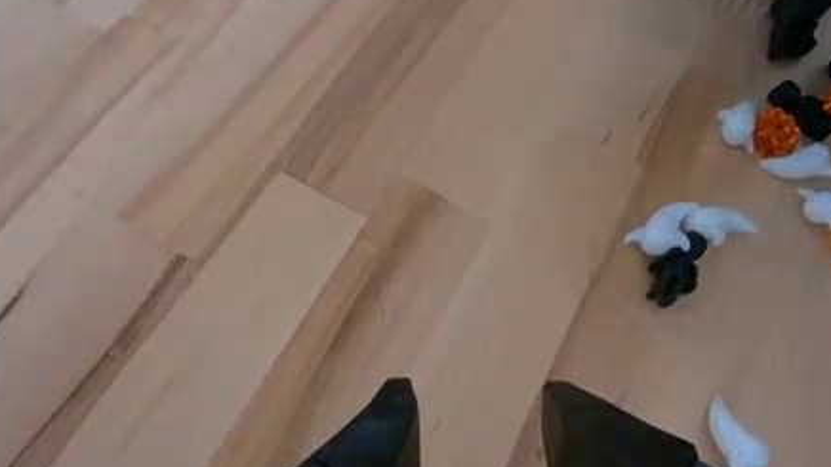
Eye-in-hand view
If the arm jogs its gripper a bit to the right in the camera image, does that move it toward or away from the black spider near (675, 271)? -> toward
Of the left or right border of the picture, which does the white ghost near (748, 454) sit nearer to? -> right
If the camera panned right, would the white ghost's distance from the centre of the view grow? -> no
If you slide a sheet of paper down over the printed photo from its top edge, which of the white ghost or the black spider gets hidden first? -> the black spider
